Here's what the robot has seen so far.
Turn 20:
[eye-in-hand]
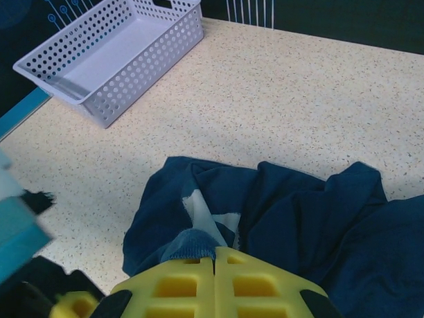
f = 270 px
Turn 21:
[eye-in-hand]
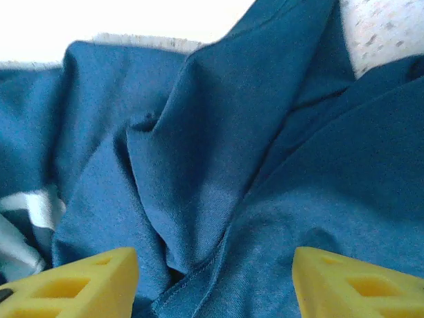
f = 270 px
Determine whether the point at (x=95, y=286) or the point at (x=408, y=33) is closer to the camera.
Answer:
point at (x=95, y=286)
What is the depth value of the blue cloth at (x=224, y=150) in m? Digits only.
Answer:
0.118
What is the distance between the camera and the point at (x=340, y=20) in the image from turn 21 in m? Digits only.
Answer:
0.131
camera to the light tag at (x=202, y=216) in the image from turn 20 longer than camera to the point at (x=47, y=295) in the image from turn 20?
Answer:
Yes
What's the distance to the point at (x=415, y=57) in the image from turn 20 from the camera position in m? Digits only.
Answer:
0.462
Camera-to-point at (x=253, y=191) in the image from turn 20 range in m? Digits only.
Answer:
0.352
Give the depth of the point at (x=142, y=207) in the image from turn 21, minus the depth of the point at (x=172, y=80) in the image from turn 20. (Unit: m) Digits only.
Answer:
-0.413
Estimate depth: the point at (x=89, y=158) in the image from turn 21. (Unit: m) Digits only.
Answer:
0.157
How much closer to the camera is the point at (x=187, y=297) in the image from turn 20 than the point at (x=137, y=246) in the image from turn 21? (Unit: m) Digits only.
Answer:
0.084
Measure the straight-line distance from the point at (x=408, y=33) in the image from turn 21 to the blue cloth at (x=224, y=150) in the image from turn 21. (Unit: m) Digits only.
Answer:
0.106
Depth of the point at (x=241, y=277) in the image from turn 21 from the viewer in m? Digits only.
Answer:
0.128
